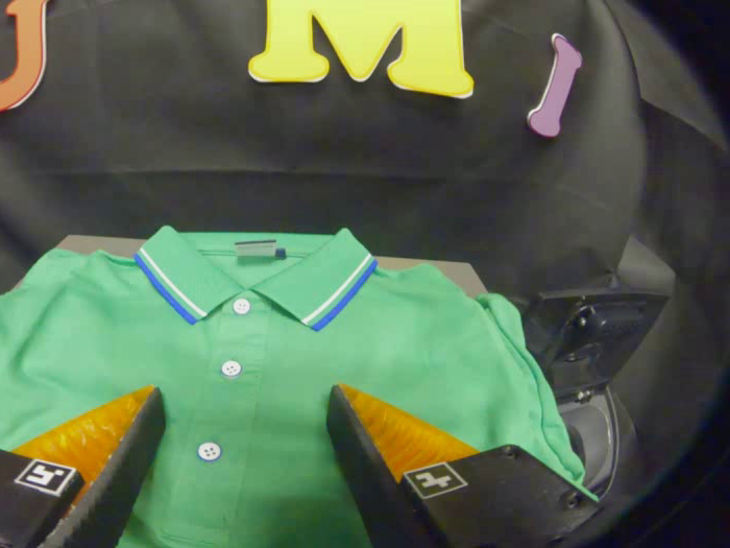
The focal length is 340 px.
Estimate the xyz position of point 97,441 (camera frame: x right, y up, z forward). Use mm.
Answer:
(-82, -68, 72)

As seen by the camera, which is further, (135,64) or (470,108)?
(470,108)

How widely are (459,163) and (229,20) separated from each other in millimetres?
497

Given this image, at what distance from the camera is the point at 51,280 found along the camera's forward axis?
0.16 meters

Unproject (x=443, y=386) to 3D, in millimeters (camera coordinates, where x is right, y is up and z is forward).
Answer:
(46, -66, 166)

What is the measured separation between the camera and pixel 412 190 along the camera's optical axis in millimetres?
635

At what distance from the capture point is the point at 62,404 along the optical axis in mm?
98

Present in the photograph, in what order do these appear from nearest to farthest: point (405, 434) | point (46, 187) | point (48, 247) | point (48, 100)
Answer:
point (405, 434) < point (48, 100) < point (46, 187) < point (48, 247)

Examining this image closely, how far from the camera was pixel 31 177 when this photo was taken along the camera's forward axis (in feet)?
1.23

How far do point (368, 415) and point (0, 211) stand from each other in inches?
33.02

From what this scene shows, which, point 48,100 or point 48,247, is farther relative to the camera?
point 48,247

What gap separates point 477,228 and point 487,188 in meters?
0.12

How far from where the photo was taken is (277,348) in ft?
0.55

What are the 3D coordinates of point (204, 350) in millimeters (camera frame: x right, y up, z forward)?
(-81, -47, 156)

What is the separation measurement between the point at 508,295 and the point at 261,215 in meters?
0.78

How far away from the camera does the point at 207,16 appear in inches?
12.03

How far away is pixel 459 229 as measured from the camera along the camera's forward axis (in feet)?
2.46

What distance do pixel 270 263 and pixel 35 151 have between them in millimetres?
585

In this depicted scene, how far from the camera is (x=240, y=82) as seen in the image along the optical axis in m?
0.40

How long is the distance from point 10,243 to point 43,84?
18.06 inches

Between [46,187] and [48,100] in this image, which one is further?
[46,187]

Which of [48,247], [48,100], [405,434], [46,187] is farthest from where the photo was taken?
[48,247]

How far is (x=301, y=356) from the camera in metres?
0.17
